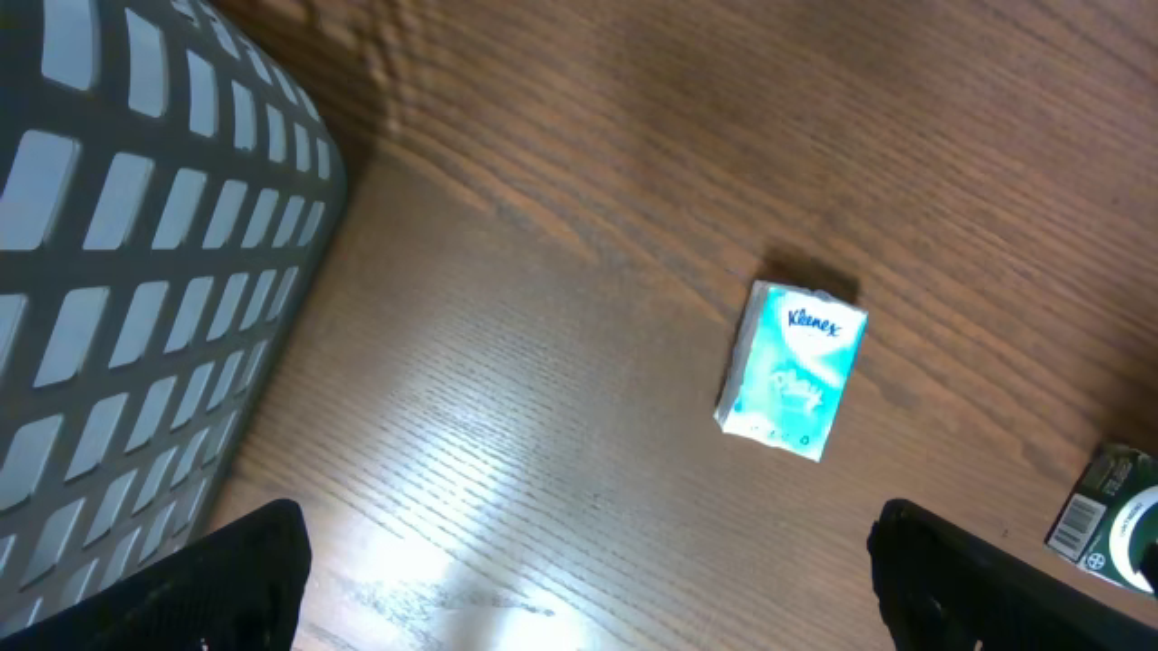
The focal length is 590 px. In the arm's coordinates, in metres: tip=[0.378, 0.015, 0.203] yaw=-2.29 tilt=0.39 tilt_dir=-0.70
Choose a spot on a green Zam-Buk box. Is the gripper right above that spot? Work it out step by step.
Green Zam-Buk box: at (1104, 532)
Spot straight below the gripper: (586, 363)
Offset right in the picture ≈ 0.254 m
Offset up in the picture ≈ -0.077 m
Picture right, in the arm's axes = (cos(yaw), sin(yaw)) = (cos(-2.29), sin(-2.29)) = (-0.659, -0.752)
Picture up, in the arm's axes = (-sin(yaw), cos(yaw)) = (0.752, -0.659)
Move = offset right × picture right + offset up × picture up = 0.254 × (-0.659, -0.752) + (-0.077) × (0.752, -0.659) = (-0.225, -0.140) m
New position = tip + move = (0.378, 0.015) + (-0.225, -0.140) = (0.153, -0.125) m
Length of the move = √((-0.225)² + (-0.140)²) = 0.265 m
Lined up (within 0.02 m)? 0.265 ≥ 0.02, so no
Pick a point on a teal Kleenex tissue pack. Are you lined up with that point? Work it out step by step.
Teal Kleenex tissue pack: at (802, 328)
Spot straight below the gripper: (586, 363)
Offset right in the picture ≈ 0.101 m
Offset up in the picture ≈ 0.022 m
Picture right, in the arm's axes = (cos(yaw), sin(yaw)) = (cos(-2.29), sin(-2.29)) = (-0.659, -0.752)
Picture up, in the arm's axes = (-sin(yaw), cos(yaw)) = (0.752, -0.659)
Move = offset right × picture right + offset up × picture up = 0.101 × (-0.659, -0.752) + 0.022 × (0.752, -0.659) = (-0.050, -0.090) m
New position = tip + move = (0.378, 0.015) + (-0.050, -0.090) = (0.328, -0.075) m
Length of the move = √((-0.050)² + (-0.090)²) = 0.103 m
Lined up (within 0.02 m)? 0.103 ≥ 0.02, so no
